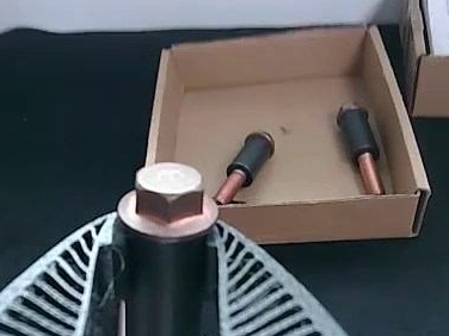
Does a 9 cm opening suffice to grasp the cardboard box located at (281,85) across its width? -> Nope.
